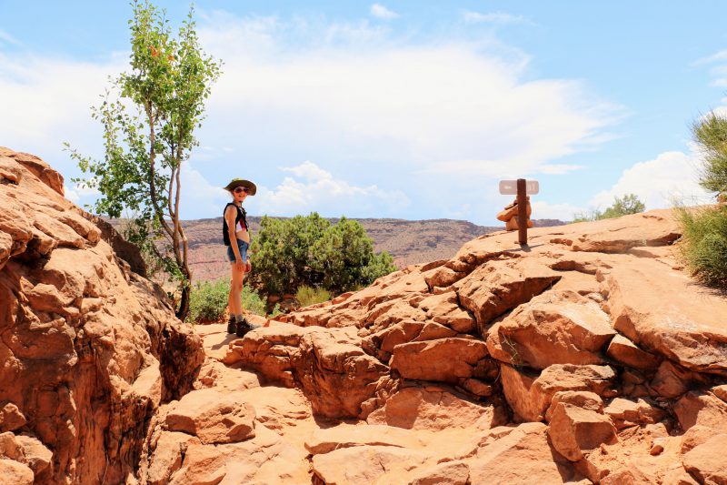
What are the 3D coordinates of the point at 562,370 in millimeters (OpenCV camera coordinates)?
(2031, 1311, 5332)

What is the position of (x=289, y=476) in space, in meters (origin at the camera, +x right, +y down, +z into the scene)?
(-0.76, 2.39, 5.32)

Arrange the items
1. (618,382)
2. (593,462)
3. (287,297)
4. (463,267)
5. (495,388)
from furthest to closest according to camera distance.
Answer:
(287,297), (463,267), (495,388), (618,382), (593,462)

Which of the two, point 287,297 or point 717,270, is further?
point 287,297

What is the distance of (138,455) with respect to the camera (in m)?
5.05

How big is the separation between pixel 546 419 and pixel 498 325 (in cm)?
137

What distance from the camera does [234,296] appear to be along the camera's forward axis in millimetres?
8594

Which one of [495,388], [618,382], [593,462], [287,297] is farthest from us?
[287,297]

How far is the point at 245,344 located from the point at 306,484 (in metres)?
3.17

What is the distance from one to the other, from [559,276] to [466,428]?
2.30 meters

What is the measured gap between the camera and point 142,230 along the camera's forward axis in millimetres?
8891

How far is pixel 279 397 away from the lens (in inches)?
290

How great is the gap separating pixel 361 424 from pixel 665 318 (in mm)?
3791

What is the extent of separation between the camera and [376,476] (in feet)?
16.7

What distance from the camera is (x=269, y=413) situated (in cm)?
677

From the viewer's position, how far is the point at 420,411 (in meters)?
6.57

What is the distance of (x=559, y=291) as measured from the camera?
6379 mm

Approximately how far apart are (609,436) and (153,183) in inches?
306

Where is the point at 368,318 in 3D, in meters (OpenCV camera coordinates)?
(0.08, 1.21, 8.27)

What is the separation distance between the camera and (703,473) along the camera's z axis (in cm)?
378

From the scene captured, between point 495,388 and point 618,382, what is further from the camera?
point 495,388

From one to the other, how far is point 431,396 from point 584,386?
6.80 ft

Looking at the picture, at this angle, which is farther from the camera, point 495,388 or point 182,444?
point 495,388
